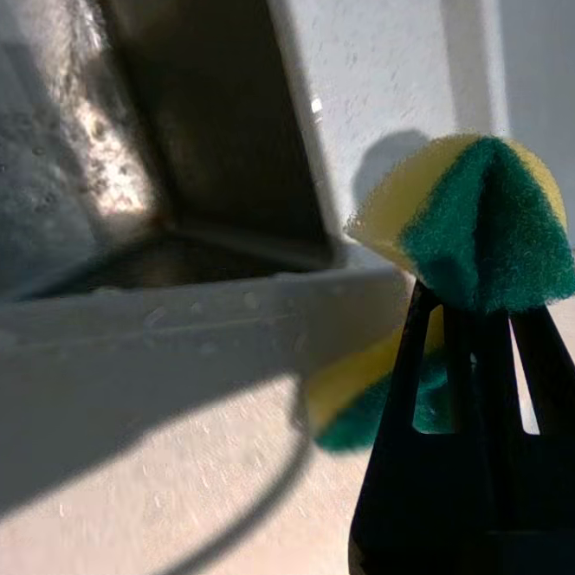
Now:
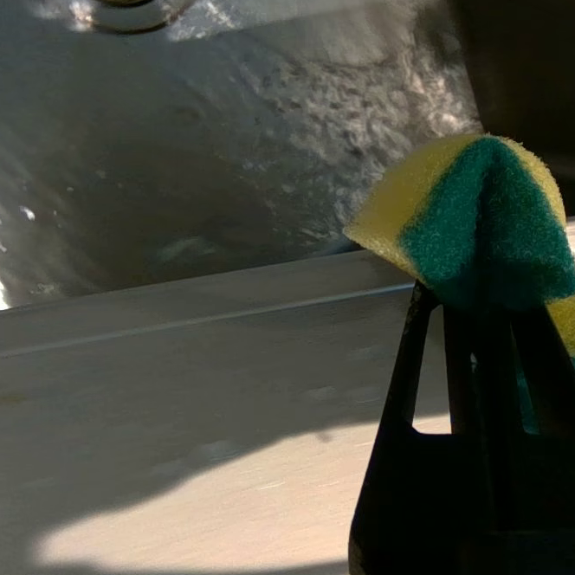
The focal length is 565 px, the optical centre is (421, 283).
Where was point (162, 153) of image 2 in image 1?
out of view
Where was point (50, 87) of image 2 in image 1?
out of view
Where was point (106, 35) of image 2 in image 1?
out of view
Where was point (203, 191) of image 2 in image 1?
out of view
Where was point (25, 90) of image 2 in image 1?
out of view
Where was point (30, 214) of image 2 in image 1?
out of view
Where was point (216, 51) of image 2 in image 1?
out of view
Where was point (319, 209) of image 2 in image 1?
out of view
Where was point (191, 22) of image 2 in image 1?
out of view
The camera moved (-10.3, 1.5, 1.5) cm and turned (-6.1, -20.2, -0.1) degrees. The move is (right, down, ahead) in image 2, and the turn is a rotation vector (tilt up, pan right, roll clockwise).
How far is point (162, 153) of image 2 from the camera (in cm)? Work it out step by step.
In image 1: out of view, so can't triangulate
Depth by eye ≈ 42.5 cm
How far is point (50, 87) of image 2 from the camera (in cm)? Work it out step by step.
In image 1: out of view, so can't triangulate
Depth by eye ≈ 37.9 cm
